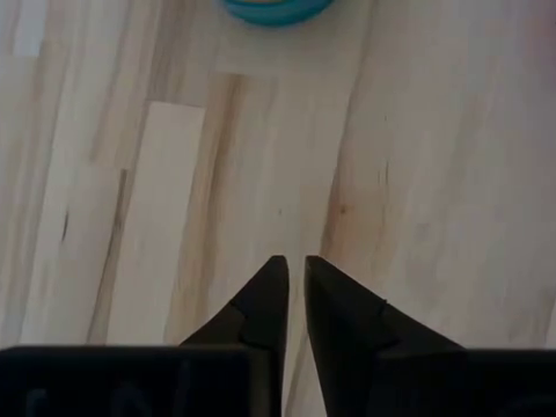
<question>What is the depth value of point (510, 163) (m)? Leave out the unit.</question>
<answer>0.226</answer>
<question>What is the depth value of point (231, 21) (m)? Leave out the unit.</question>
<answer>0.251</answer>
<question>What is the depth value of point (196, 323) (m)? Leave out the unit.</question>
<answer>0.255</answer>
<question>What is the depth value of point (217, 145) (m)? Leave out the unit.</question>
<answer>0.252</answer>
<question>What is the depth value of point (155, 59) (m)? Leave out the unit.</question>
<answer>0.259</answer>
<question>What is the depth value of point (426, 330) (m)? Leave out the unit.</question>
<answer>0.064</answer>
